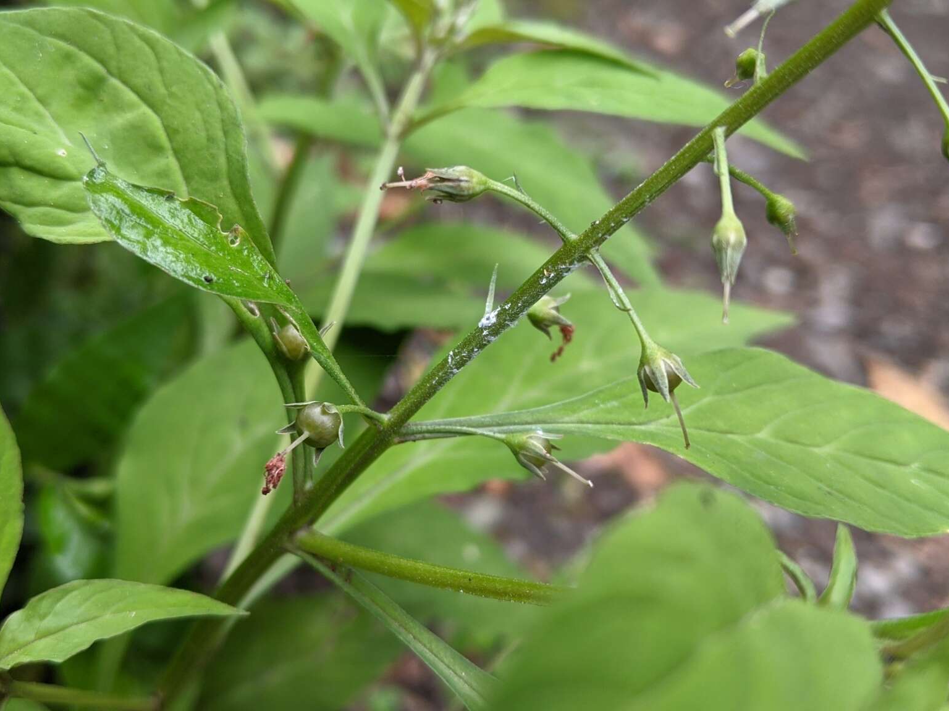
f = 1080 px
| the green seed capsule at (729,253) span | 11 millimetres |
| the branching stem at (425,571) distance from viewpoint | 126 millimetres |
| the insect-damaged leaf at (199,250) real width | 8 millimetres |
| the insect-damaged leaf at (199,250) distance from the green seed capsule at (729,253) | 56 millimetres |
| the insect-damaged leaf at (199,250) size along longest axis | 38 millimetres |
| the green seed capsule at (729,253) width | 3 millimetres |
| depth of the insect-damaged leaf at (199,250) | 116 millimetres |
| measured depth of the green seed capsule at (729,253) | 111 millimetres |
